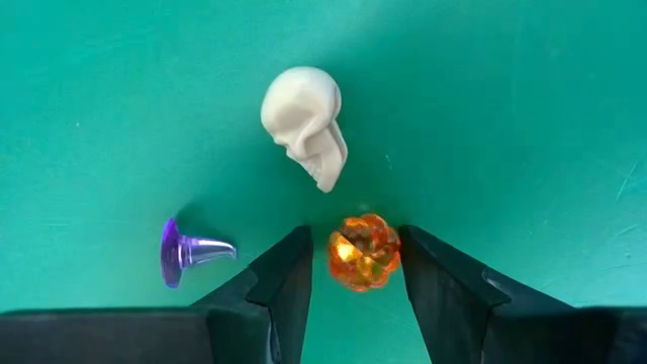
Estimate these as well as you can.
If someone at the camera is told to take the leftmost of the two, which do they pick, the cream skull trinket at [306, 123] or the purple witch-hat trinket at [187, 251]?
A: the purple witch-hat trinket
B: the cream skull trinket
A
If the box drawn around the cream skull trinket at [306, 123] is expanded until it covers the purple witch-hat trinket at [187, 251] too, which vertical edge of the box stays where it was, the left or right one?
A: right
B: left
A
Scanning this photo from bottom to top, which do you reach first, the purple witch-hat trinket at [187, 251] or the cream skull trinket at [306, 123]?
A: the purple witch-hat trinket
B: the cream skull trinket
A
